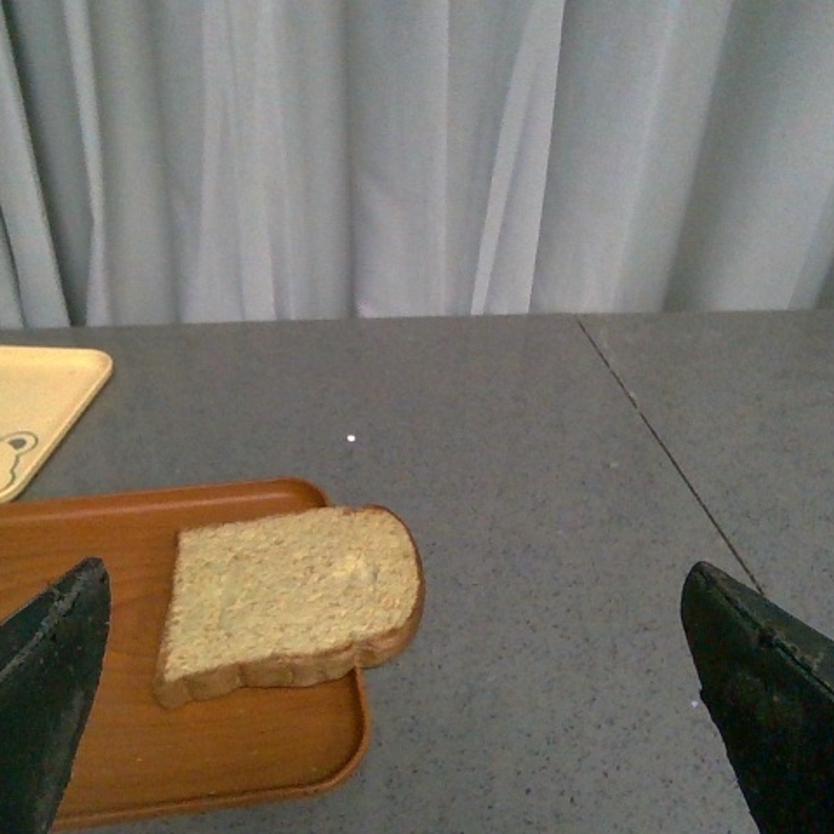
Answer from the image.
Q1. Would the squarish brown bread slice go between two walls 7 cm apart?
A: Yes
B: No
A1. B

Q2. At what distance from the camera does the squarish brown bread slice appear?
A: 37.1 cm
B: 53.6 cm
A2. A

